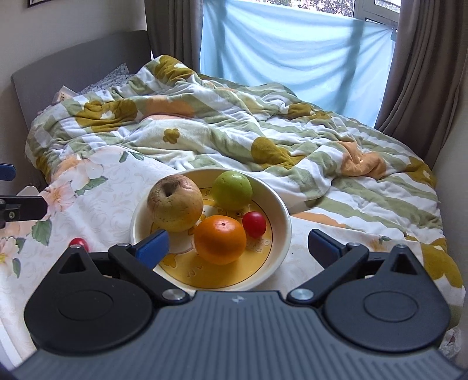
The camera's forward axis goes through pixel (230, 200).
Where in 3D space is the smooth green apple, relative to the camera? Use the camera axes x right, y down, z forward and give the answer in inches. (-0.2, 0.6, 11.0)
